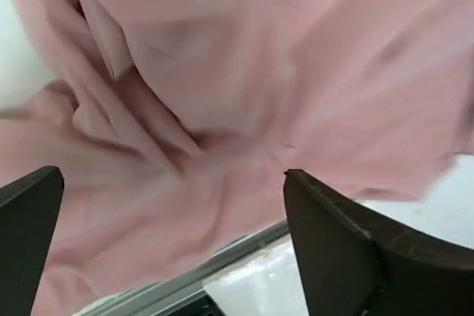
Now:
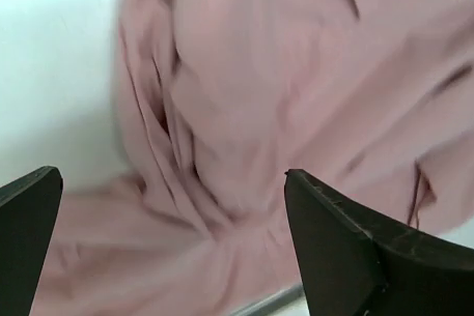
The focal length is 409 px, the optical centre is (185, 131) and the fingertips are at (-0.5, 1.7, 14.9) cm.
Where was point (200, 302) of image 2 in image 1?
[181, 237]
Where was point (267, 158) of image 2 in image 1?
[254, 51]
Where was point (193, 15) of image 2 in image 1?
out of view
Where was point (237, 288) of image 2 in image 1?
[228, 220]
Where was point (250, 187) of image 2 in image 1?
[231, 96]
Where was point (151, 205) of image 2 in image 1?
[83, 128]
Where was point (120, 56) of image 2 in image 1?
out of view
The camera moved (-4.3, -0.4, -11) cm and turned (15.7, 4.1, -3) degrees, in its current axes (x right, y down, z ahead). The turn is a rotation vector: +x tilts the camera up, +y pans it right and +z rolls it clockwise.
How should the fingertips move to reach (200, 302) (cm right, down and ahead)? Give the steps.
Same point in image 1: (181, 237)
Lens distortion: small
Corrected for the turn = (181, 237) rotated by (-15.7, -4.1, 3) degrees = (140, 369)
Disparity in y = 369 - 302 = 67 px
Pixels from centre = 369 - 131 = 238 px
Depth = (focal length * move down - pixels from centre * move ahead) / disparity = (409 * (-0.4) - 238 * (-11)) / 67 = (-163.6 - (-2618)) / 67 = 2454.4 / 67 = 36.6 cm
Right of the camera = (x - centre x) * depth / focal length = (200 - 185) * 36.6 / 409 = 1.3 cm
Down from the camera = (y - centre y) * depth / focal length = (302 - 131) * 36.6 / 409 = 15.3 cm
From the fingertips = (right, down, depth) - fingertips = (1.3, 15.3, 36.6) - (-0.5, 1.7, 14.9) = (1.8, 13.6, 21.7) cm
Between the fingers? no
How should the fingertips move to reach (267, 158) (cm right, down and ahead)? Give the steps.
Same point in image 1: (254, 51)
Lens distortion: small
Corrected for the turn = (254, 51) rotated by (-15.7, -4.1, 3) degrees = (224, 167)
Disparity in x = 224 - 267 = -43 px
Pixels from centre = 224 - 185 = 39 px
Depth = (focal length * move right - pixels from centre * move ahead) / disparity = (409 * (-4.3) - 39 * (-11)) / (-43) = (-1758.7 - (-429)) / (-43) = -1329.7 / (-43) = 30.9 cm
Right of the camera = (x - centre x) * depth / focal length = (267 - 185) * 30.9 / 409 = 6.2 cm
Down from the camera = (y - centre y) * depth / focal length = (158 - 131) * 30.9 / 409 = 2.0 cm
From the fingertips = (right, down, depth) - fingertips = (6.2, 2.0, 30.9) - (-0.5, 1.7, 14.9) = (6.7, 0.3, 16.0) cm
Between the fingers? no
